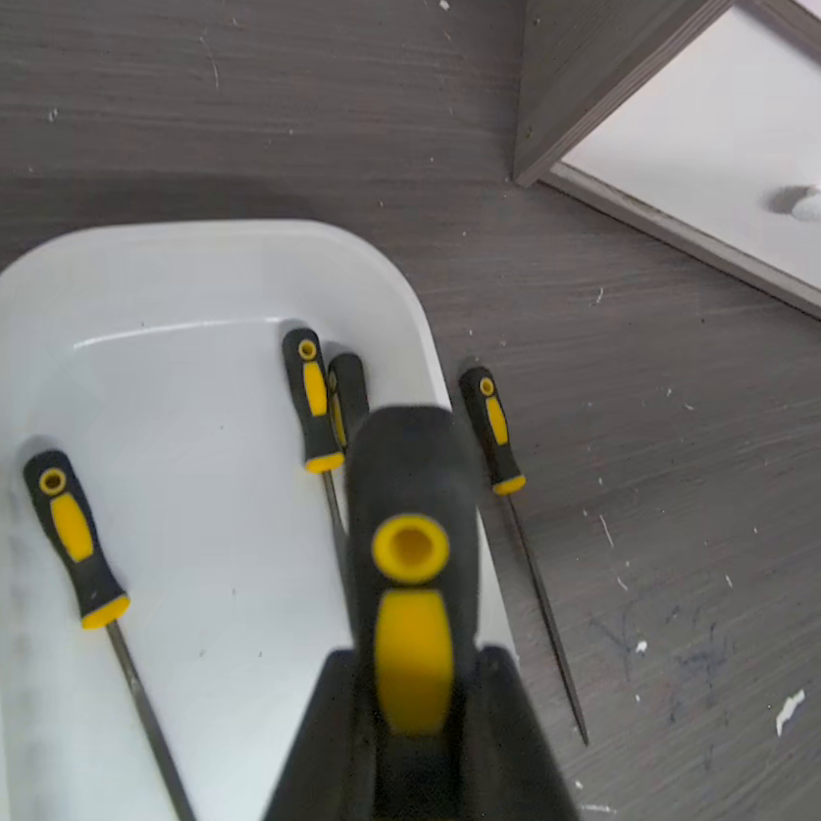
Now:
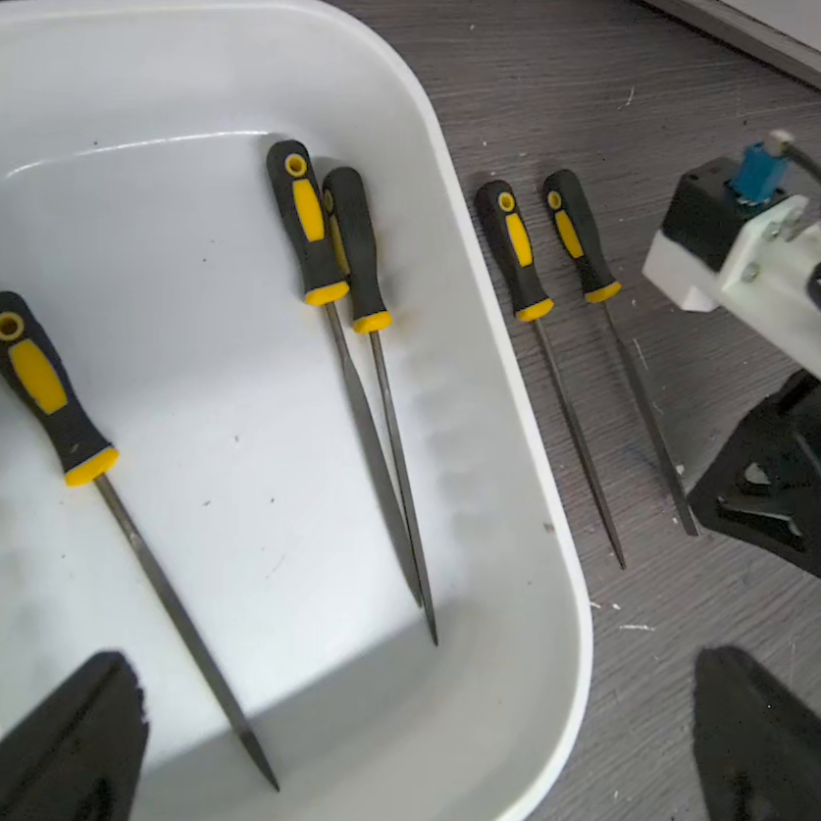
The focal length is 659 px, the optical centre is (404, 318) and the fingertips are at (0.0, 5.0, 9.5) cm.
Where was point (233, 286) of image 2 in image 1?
[246, 452]
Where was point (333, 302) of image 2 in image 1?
[330, 470]
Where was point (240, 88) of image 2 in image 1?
[269, 288]
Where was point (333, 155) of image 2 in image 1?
[339, 341]
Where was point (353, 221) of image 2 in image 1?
[352, 399]
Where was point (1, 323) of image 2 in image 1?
[47, 478]
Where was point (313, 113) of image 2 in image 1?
[326, 308]
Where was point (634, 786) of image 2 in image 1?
out of view
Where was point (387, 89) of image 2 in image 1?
[387, 295]
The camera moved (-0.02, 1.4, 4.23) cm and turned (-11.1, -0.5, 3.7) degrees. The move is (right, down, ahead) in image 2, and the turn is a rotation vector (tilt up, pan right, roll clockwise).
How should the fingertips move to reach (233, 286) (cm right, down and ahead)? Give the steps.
In image 1: (246, 452)
Lens distortion: small, but non-square pixels can throw off triangulation
Estimated depth ≈ 24.5 cm
Right of the camera = (x - centre x) · depth / focal length = (233 - 404) · 24.5 / 659 = -6.4 cm
Down from the camera = (y - centre y) · depth / focal length = (286 - 318) · 24.5 / 659 = -1.2 cm
Offset = (right, down, depth) - fingertips = (-6.4, -1.2, 24.5) - (0.0, 5.0, 9.5) = (-6.4, -6.2, 15.0) cm
If I closed now, would that point be between the fingertips? no
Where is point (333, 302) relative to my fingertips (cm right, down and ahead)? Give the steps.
In image 1: (330, 470)
Lens distortion: small, but non-square pixels can throw off triangulation
Estimated depth ≈ 25.5 cm
Right of the camera = (x - centre x) · depth / focal length = (333 - 404) · 25.5 / 659 = -2.7 cm
Down from the camera = (y - centre y) · depth / focal length = (302 - 318) · 25.5 / 659 = -0.6 cm
Offset = (right, down, depth) - fingertips = (-2.7, -0.6, 25.5) - (0.0, 5.0, 9.5) = (-2.7, -5.6, 16.0) cm
If I closed now, would that point be between the fingertips? no
